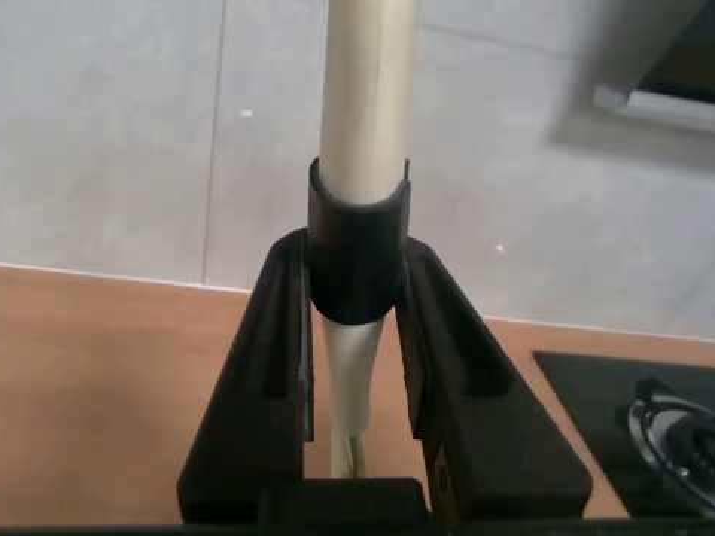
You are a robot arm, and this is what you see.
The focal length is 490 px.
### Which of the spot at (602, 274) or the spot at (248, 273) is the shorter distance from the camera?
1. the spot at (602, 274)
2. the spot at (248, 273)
2

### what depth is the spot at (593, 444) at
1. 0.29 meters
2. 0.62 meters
2

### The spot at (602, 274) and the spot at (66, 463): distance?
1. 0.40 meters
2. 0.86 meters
2

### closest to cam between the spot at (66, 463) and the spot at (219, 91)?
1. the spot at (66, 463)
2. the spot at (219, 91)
1

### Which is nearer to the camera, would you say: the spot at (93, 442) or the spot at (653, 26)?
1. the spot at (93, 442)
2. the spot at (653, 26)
1

